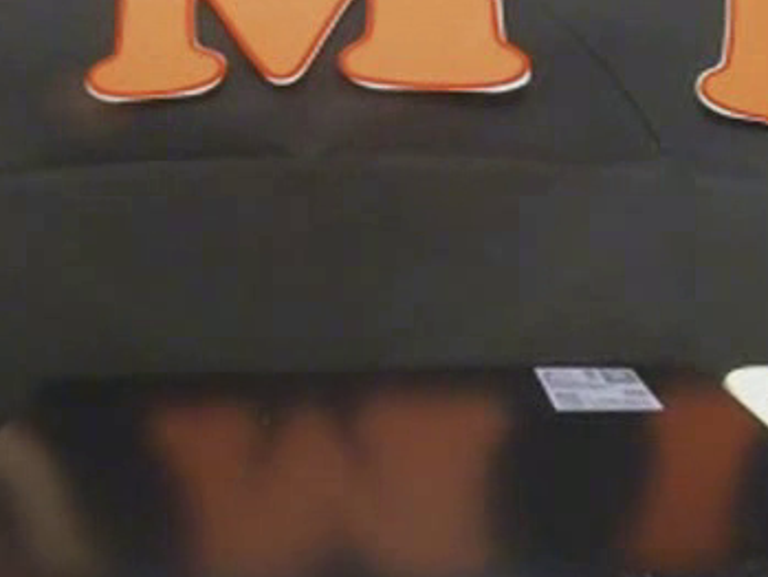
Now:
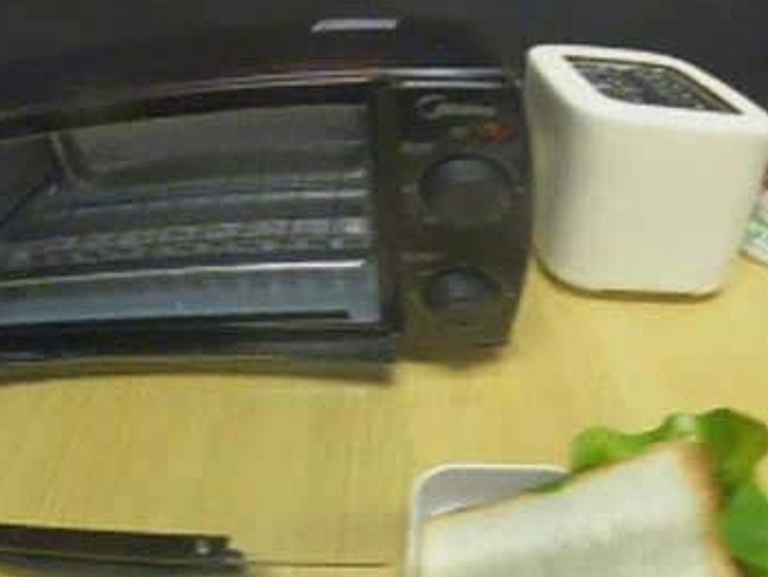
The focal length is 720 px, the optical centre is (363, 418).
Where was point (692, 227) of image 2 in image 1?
out of view
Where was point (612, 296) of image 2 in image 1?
out of view
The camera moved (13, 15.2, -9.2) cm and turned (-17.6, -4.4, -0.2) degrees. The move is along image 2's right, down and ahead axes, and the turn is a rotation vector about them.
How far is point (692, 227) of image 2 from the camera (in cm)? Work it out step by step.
Match in image 1: out of view, so can't triangulate
Estimated depth ≈ 38.3 cm
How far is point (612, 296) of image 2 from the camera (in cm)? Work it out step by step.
Match in image 1: out of view, so can't triangulate
Estimated depth ≈ 43.9 cm
